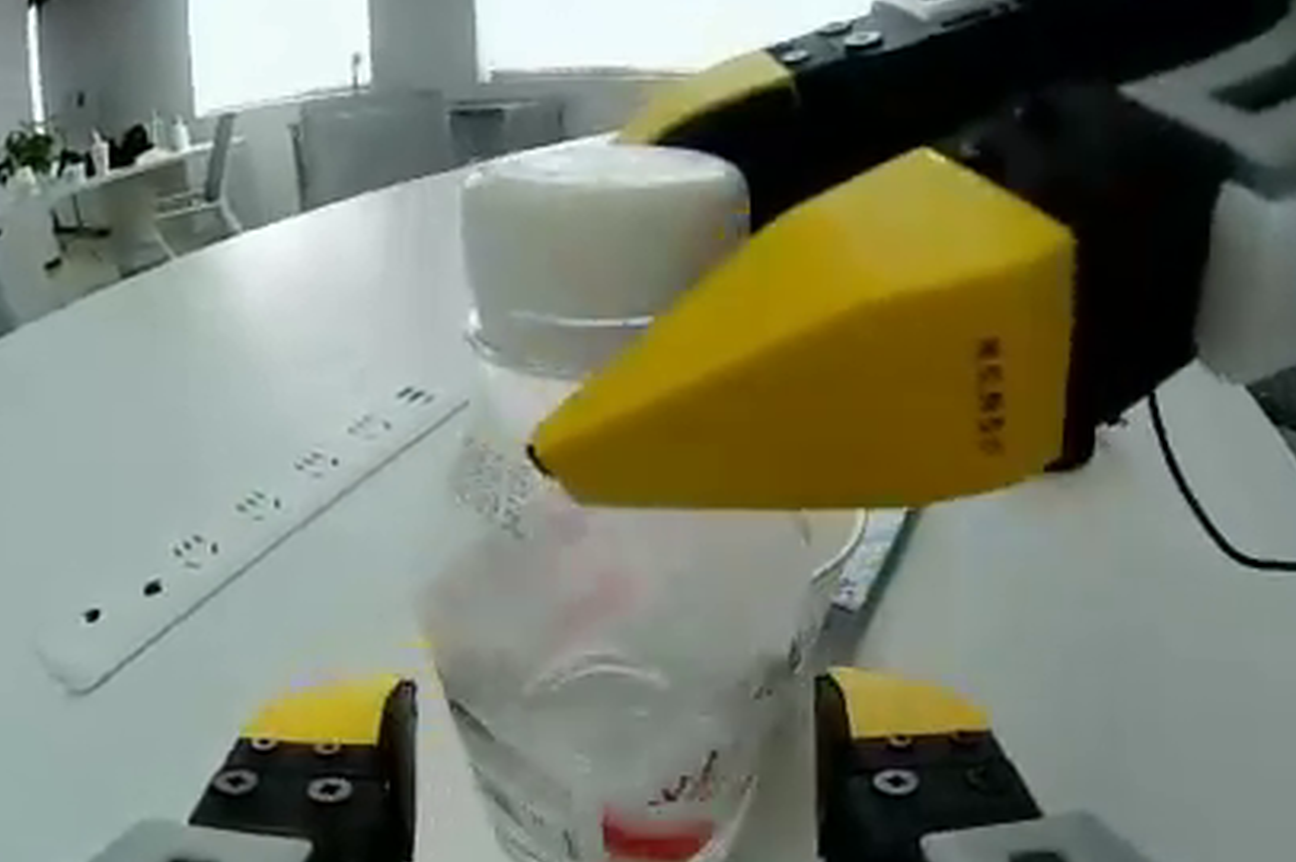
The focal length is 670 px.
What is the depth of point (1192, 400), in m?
0.38
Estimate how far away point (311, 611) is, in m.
0.23
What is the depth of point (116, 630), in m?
0.21
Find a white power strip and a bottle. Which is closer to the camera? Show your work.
White power strip: at (110, 630), depth: about 20.9 cm
Bottle: at (614, 646), depth: about 8.0 cm
Comparison: 8.0 < 20.9
Closer: bottle
